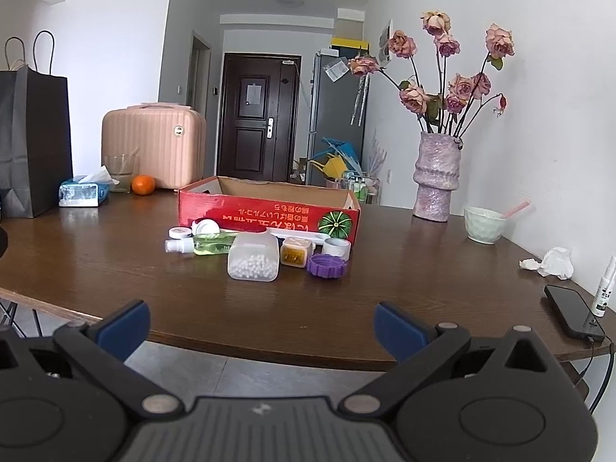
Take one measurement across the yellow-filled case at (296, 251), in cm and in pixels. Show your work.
True size: about 4.1 cm
Edge pixels: (294, 266), (299, 238)
Size in the image = sqrt((299 - 294)^2 + (266 - 238)^2) = 28 px
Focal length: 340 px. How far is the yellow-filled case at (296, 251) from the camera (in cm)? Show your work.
Depth = focal length * true size / size in the image = 340 * 4.1 / 28 = 49.8 cm
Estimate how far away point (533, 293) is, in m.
0.414
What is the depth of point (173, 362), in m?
1.279
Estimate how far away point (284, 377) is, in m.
1.187
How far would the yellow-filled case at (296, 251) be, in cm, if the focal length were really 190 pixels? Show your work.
Depth = focal length * true size / size in the image = 190 * 4.1 / 28 = 27.8 cm
